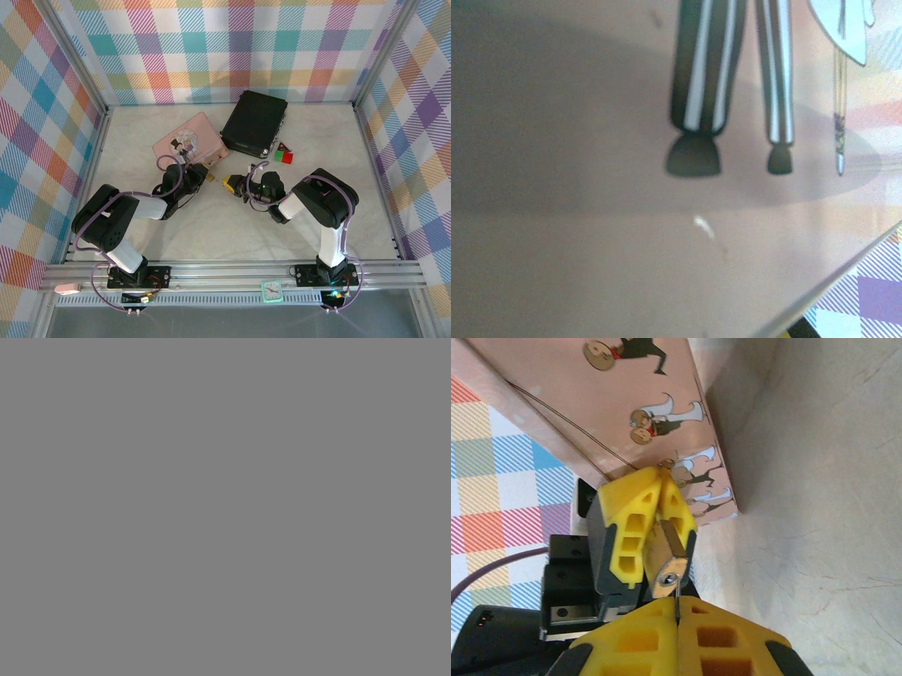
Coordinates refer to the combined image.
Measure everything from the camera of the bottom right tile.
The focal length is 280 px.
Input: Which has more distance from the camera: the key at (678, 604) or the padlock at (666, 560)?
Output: the padlock
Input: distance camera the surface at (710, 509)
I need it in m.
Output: approximately 0.234 meters
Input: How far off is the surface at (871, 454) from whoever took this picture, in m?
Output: approximately 0.113 meters
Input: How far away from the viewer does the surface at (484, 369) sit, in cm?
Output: approximately 9.8 centimeters
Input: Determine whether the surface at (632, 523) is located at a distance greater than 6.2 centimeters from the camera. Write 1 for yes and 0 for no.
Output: 1
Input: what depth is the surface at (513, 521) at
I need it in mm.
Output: approximately 648 millimeters
